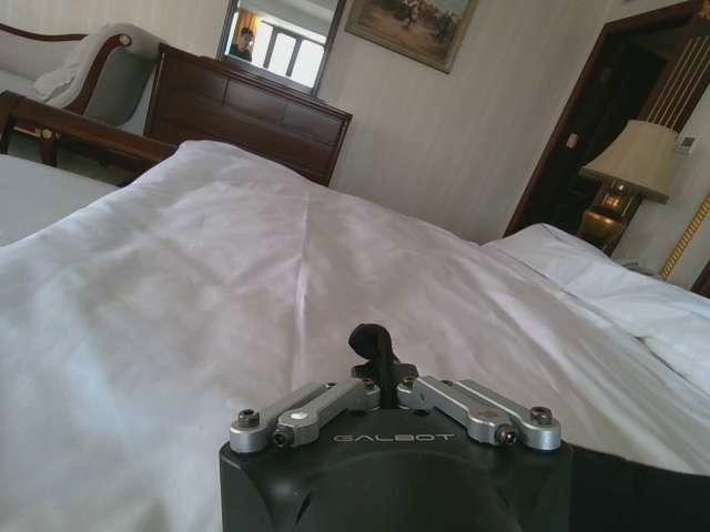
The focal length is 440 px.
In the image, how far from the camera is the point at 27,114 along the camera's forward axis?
118.3cm

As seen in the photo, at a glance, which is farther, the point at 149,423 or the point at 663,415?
the point at 663,415

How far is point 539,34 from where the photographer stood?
313.3 cm

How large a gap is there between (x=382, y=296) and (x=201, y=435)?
1.226 ft

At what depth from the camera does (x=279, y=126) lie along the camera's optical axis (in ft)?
8.770

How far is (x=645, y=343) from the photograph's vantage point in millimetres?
937

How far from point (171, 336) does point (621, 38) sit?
12.221 ft

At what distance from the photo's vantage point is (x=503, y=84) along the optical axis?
10.581 feet

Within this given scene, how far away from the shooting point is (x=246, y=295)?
18.11 inches

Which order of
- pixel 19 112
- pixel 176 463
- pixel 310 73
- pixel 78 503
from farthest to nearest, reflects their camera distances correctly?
pixel 310 73
pixel 19 112
pixel 176 463
pixel 78 503

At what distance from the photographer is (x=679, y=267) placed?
6.767 feet

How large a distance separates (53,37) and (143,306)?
10.517 feet

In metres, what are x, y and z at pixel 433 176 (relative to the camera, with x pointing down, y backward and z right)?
(-0.735, -3.397, 0.584)

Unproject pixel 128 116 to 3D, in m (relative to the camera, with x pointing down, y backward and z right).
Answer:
(-0.966, -2.718, -1.432)

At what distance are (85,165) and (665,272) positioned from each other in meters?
3.224

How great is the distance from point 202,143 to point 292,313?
0.980 m

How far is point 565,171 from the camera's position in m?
3.330

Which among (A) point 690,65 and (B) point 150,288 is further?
(A) point 690,65

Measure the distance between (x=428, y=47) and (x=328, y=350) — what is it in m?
3.162

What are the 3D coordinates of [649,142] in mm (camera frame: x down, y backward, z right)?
(-617, -2079, 1392)

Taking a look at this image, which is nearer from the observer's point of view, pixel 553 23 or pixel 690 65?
pixel 690 65

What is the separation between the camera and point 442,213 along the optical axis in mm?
3510

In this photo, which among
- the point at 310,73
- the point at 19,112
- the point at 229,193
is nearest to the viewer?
the point at 229,193
